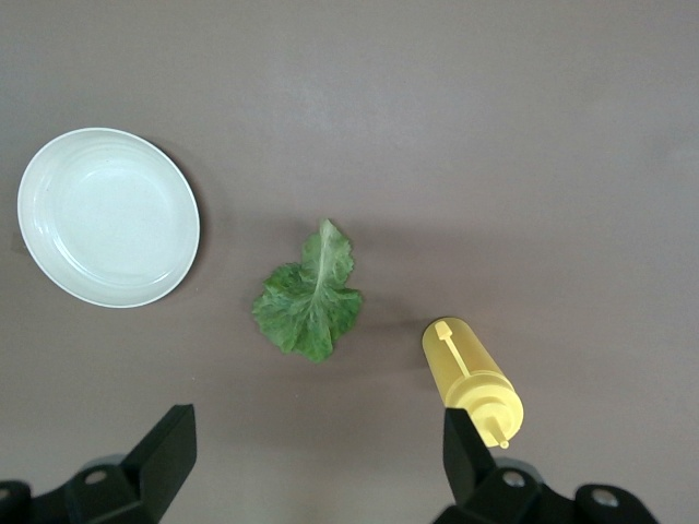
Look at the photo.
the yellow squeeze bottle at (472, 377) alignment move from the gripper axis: right by 11.7 centimeters; down by 6.3 centimeters
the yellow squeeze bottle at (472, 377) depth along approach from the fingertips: 19.7 centimeters
